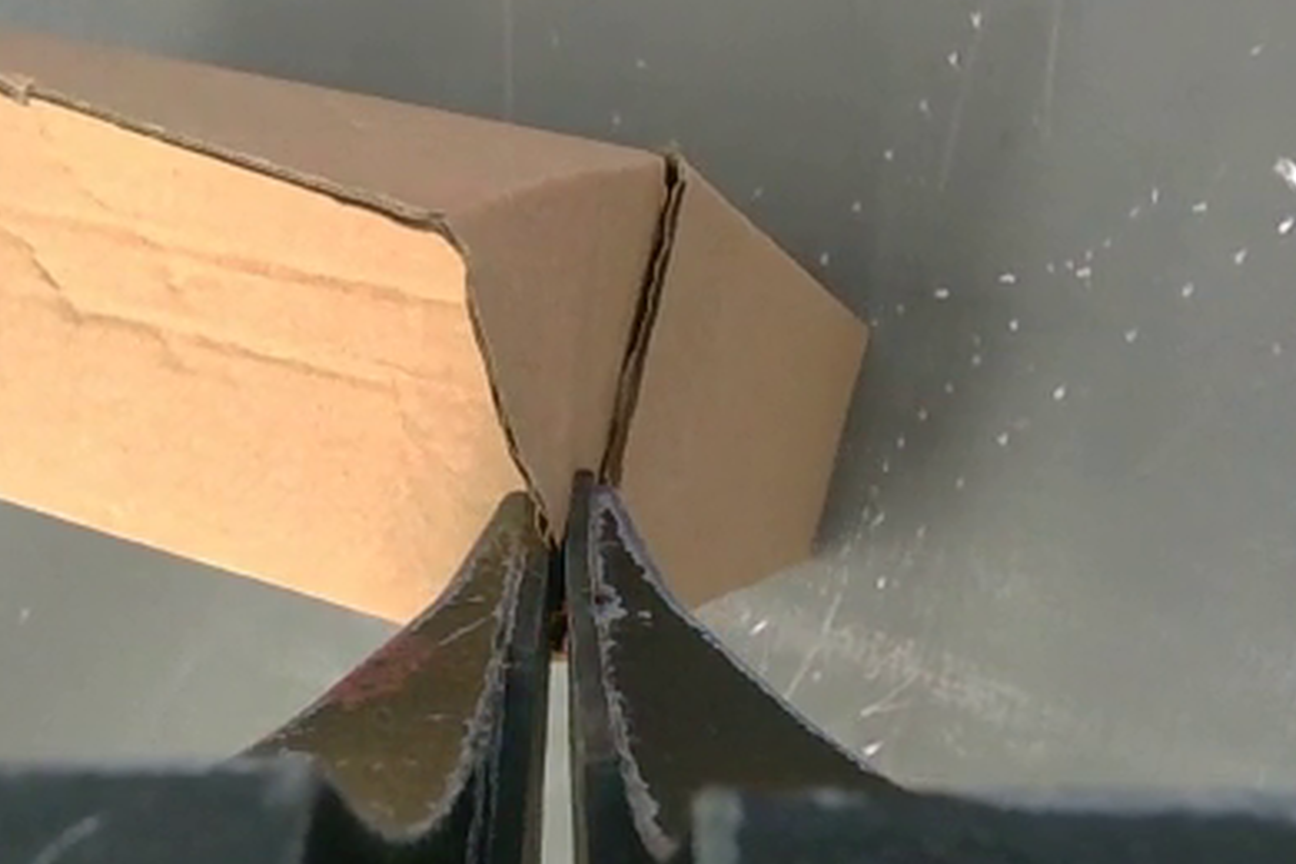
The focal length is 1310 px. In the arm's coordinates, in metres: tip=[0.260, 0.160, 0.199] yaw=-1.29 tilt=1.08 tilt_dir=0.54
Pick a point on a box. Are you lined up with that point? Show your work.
Box: pixel (257, 327)
Going straight down, the gripper lands at: (893, 526)
Error right in the picture: about -0.039 m
Error up in the picture: about 0.023 m
Picture right, in the arm's axes = (cos(yaw), sin(yaw)) = (cos(-1.29), sin(-1.29)) = (0.277, -0.961)
Picture up, in the arm's axes = (-sin(yaw), cos(yaw)) = (0.961, 0.277)
Move = error right * picture right + error up * picture up = -0.039 * (0.277, -0.961) + 0.023 * (0.961, 0.277) = (0.011, 0.044) m
Target = tip + move = (0.260, 0.160) + (0.011, 0.044) = (0.271, 0.204) m
Length of the move = sqrt(0.011^2 + 0.044^2) = 0.045 m
Lined up (within 0.02 m)? 0.045 >= 0.02, so no
